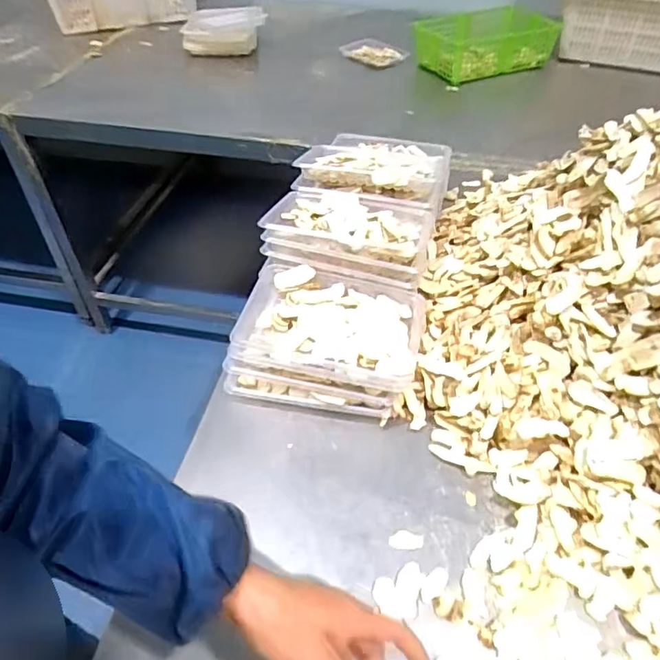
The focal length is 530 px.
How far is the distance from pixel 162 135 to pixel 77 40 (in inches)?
30.05

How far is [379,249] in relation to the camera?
65.1 centimetres

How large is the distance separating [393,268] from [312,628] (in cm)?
42.6

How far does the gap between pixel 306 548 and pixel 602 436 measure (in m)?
0.32

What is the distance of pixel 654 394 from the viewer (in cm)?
51.9

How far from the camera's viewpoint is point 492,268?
27.49 inches

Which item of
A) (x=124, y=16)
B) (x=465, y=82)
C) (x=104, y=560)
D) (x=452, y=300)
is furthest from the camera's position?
(x=124, y=16)

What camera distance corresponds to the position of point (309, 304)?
651 millimetres

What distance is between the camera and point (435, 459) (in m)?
0.61

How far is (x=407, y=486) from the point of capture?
0.58 metres

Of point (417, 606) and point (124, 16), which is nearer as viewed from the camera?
point (417, 606)

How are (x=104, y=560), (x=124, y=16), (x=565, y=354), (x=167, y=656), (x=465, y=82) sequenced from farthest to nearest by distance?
(x=124, y=16) → (x=465, y=82) → (x=565, y=354) → (x=167, y=656) → (x=104, y=560)

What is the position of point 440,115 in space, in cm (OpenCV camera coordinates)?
(27.3, -53.1, 131.2)

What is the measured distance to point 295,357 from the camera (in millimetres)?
605

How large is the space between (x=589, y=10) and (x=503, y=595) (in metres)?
1.39

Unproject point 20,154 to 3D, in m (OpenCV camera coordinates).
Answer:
(-0.767, -0.436, 1.315)

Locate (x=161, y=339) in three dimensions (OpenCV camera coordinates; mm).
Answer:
(-561, 33, 1769)

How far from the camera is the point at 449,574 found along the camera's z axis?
1.699ft

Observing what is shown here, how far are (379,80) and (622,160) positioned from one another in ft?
3.12

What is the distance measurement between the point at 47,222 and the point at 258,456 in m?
1.21

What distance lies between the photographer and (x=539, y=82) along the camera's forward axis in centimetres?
136.5

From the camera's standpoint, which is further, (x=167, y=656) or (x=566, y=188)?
(x=566, y=188)

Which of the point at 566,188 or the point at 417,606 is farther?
the point at 566,188
